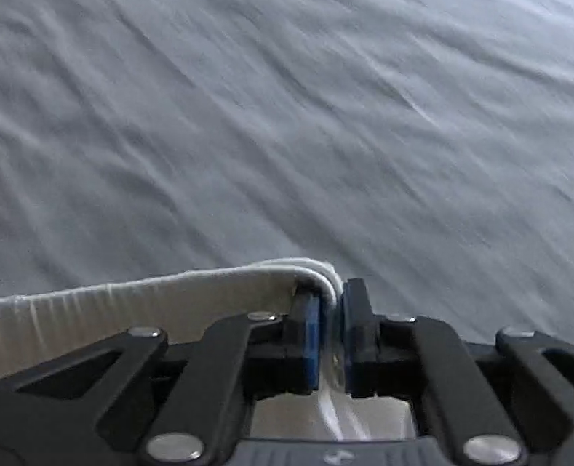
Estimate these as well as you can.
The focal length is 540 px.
For the spot at pixel (340, 98) and the waistband at (39, 312), how much farther from the camera is the first?
1. 14.7 cm 2. 7.2 cm
1
Is the spot at pixel (383, 258) located more distant from the camera compared to the spot at pixel (399, 139)?
1. Yes 2. No
2
What's the depth of the spot at pixel (481, 146) in this frame?
1. 19.7 cm 2. 11.5 cm 3. 57.4 cm 4. 33.6 cm
4
What distance separates the spot at pixel (336, 161) from the camera?
1. 59.9 cm 2. 126.8 cm 3. 28.3 cm
3
Is the spot at pixel (241, 95) less than 60 cm from the camera?
1. Yes 2. No
1
How distant is the waistband at (39, 312) from the spot at pixel (399, 139)?
1. 22.2 cm 2. 42.2 cm 3. 6.2 cm 4. 11.7 cm
1
What distance is there between the spot at pixel (340, 98) and the spot at pixel (336, 161)?
1. 4.9 cm 2. 6.9 cm
1
